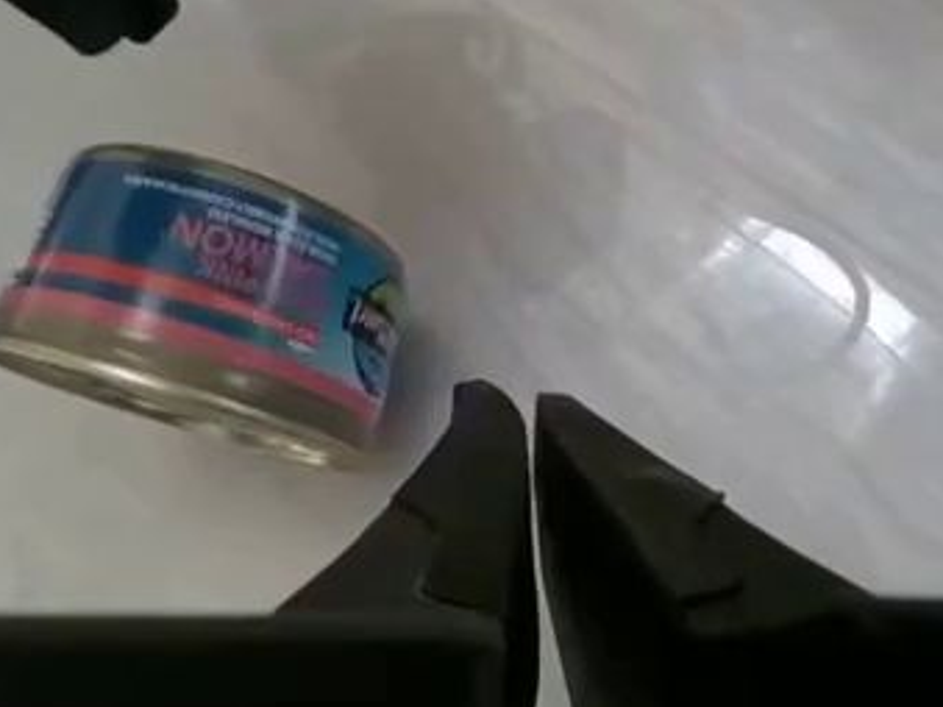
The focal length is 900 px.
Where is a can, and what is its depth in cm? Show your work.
Location: (204, 296)
Opposite edges: (36, 241), (393, 356)
Apparent size = sqrt((393 - 36)**2 + (356 - 241)**2) = 375 px
Actual size ~ 7.1 cm
Distance from the camera = focal length * actual size / apparent size = 900 * 7.1 / 375 = 17.0 cm
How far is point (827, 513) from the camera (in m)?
0.186
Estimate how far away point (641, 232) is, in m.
0.218
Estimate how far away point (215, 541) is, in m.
0.231
